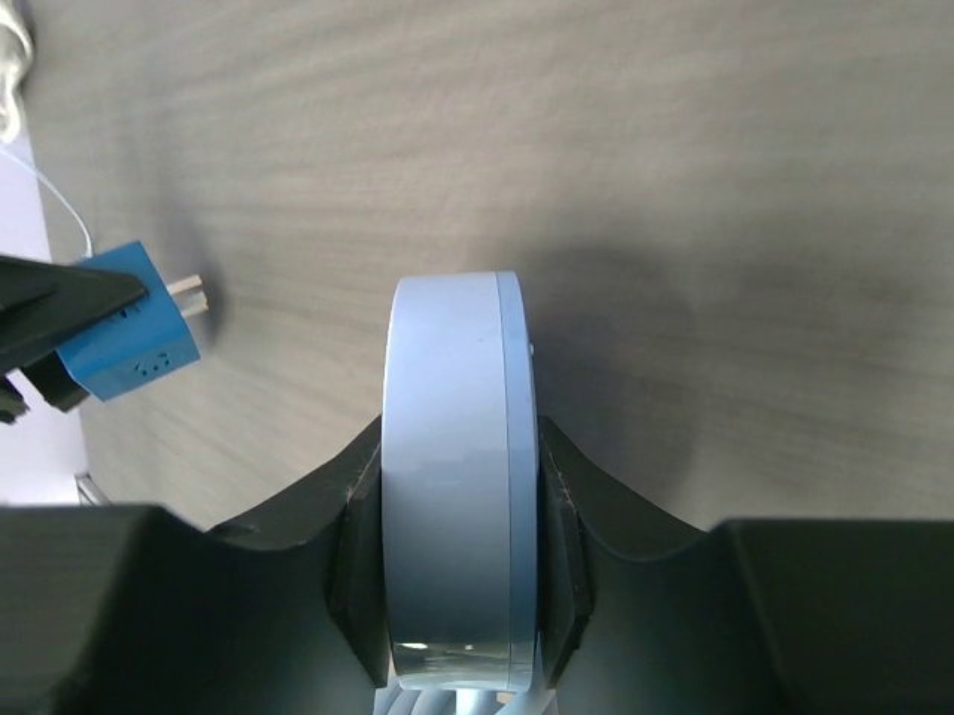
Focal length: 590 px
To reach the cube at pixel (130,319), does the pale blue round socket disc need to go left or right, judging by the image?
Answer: left
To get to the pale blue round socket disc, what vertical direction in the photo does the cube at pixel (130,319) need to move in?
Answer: down
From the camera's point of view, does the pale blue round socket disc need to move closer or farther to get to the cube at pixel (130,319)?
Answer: farther
